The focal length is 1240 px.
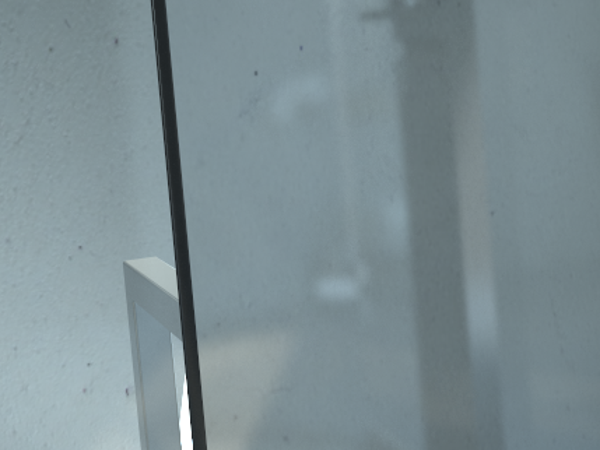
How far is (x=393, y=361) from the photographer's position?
1.81m

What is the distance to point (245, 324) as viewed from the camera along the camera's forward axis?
1723 millimetres

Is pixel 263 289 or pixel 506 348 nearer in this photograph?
pixel 263 289

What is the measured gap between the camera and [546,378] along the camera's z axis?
74.5 inches

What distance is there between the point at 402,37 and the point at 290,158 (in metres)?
0.24

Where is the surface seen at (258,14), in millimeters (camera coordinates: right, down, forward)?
(-57, -287, 1677)

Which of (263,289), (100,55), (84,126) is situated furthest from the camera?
(263,289)

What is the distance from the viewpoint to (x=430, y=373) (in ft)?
6.00

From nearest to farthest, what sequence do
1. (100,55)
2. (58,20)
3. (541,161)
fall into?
(100,55) < (58,20) < (541,161)

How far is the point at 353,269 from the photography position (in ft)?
5.80

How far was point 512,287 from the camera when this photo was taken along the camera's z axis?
1.86 meters

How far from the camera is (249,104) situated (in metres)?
1.69

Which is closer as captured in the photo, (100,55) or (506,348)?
(100,55)

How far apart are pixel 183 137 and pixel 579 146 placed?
0.61 metres

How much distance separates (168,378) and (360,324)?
52.9 inches

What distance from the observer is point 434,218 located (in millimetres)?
1801

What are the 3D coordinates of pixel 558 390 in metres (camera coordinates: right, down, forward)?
(0.39, 0.25, 1.90)

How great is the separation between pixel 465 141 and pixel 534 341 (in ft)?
1.07

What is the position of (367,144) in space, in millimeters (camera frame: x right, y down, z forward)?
(95, -114, 1753)

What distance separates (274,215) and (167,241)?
1.30 m

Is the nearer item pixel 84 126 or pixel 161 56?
pixel 161 56

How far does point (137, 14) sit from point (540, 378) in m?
1.56

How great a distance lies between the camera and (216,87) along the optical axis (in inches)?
65.7
